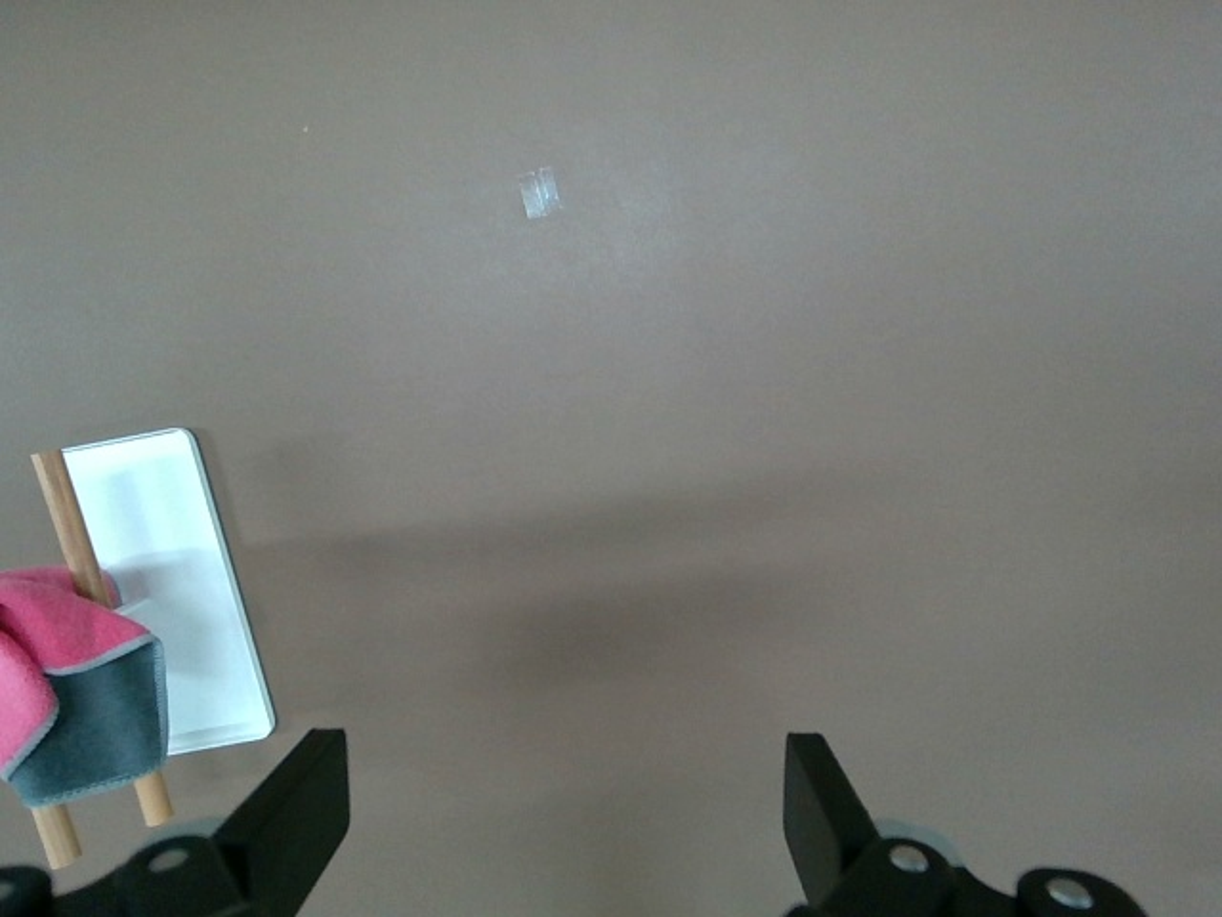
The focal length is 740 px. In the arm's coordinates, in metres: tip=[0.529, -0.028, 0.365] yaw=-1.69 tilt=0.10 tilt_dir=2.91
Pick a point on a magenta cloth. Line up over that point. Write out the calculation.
Magenta cloth: at (52, 631)
Where the gripper would land: (608, 455)
Offset right in the picture ≈ -0.310 m
Offset up in the picture ≈ -0.070 m
Picture right, in the arm's axes = (cos(yaw), sin(yaw)) = (cos(-1.69), sin(-1.69)) = (-0.119, -0.993)
Picture up, in the arm's axes = (-sin(yaw), cos(yaw)) = (0.993, -0.119)
Move = offset right × picture right + offset up × picture up = -0.310 × (-0.119, -0.993) + (-0.070) × (0.993, -0.119) = (-0.033, 0.316) m
Target = tip + move = (0.529, -0.028) + (-0.033, 0.316) = (0.496, 0.288) m
Distance to move = √((-0.033)² + 0.316²) = 0.318 m
Lined up to begin with (within 0.02 m)? 0.318 ≥ 0.02, so no
